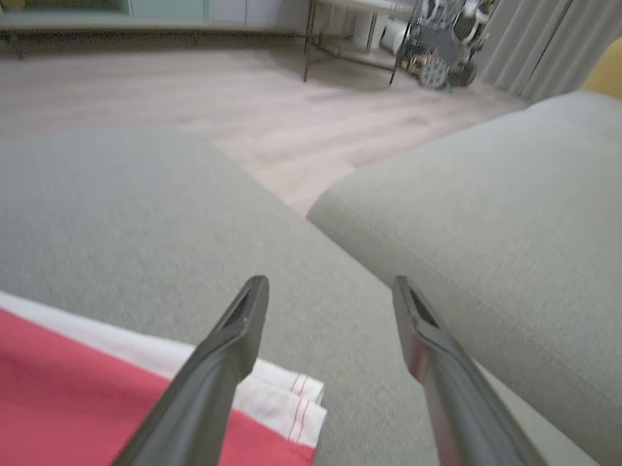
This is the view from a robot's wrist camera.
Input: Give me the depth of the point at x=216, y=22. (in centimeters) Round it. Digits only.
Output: 201
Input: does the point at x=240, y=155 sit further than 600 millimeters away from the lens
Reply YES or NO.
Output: YES
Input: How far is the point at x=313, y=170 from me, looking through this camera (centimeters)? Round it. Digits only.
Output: 121
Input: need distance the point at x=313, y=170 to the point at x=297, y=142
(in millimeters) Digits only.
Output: 219
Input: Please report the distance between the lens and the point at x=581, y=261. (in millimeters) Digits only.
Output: 412
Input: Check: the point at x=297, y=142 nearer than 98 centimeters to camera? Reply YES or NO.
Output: NO
